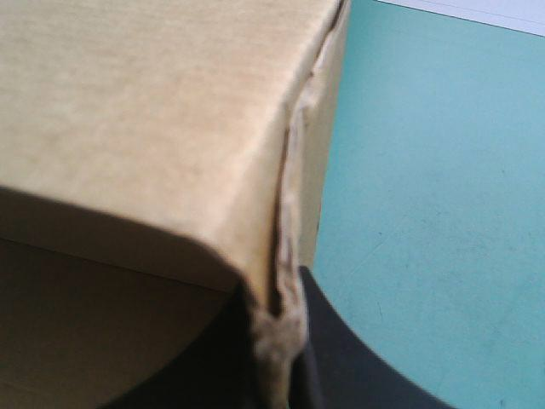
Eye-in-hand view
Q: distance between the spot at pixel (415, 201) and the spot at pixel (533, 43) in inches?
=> 10.4 inches.
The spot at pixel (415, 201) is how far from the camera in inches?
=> 12.1 inches.
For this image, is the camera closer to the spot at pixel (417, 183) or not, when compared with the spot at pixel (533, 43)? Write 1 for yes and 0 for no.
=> 1
